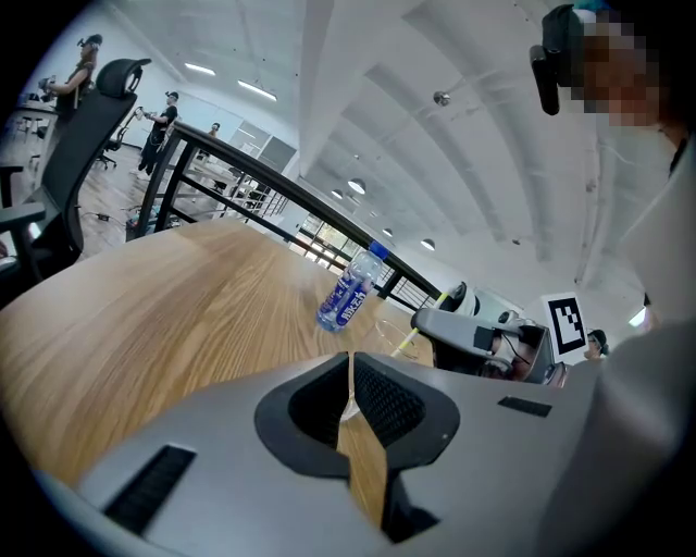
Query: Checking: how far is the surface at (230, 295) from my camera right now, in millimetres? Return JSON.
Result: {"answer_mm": 256}
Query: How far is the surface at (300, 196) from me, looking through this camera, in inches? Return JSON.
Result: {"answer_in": 30.4}
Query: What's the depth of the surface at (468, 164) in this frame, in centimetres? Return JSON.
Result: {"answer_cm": 280.2}
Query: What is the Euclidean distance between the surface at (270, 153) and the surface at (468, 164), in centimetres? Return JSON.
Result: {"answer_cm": 544.7}
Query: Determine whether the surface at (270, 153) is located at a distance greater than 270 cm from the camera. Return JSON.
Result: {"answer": true}
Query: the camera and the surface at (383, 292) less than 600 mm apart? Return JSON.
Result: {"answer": false}
